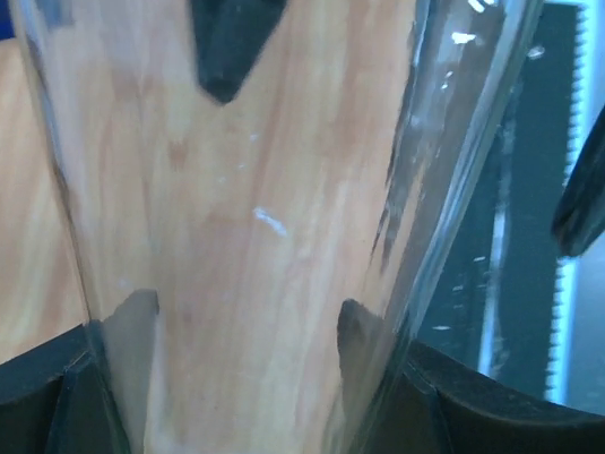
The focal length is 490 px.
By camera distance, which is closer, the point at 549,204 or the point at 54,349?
the point at 54,349

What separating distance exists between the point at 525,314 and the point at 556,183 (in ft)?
0.37

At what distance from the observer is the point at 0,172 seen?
0.37 meters

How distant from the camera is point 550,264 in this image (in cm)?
41.6

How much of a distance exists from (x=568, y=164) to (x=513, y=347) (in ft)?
0.53

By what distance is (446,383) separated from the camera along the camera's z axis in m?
0.09

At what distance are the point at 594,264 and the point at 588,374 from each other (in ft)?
0.29

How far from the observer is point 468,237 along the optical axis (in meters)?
0.41

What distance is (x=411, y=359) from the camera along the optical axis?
0.317 ft

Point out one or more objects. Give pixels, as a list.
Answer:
- wine bottle (248,283)

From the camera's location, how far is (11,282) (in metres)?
0.35

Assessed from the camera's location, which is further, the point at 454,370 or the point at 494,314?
the point at 494,314

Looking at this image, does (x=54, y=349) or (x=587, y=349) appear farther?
(x=587, y=349)

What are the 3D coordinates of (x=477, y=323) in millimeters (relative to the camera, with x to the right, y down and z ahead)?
(137, 76, 400)

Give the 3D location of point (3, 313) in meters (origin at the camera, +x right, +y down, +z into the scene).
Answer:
(-0.230, 0.066, 0.350)

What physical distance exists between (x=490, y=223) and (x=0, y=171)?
39.8 cm

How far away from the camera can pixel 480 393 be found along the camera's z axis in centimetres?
8.2

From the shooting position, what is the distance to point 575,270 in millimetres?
419
